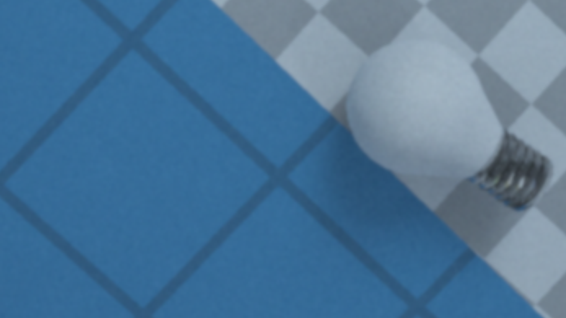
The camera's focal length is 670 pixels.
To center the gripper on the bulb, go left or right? right
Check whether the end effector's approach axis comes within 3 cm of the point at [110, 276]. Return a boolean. false
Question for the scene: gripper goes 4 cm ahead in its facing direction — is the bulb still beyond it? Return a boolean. false
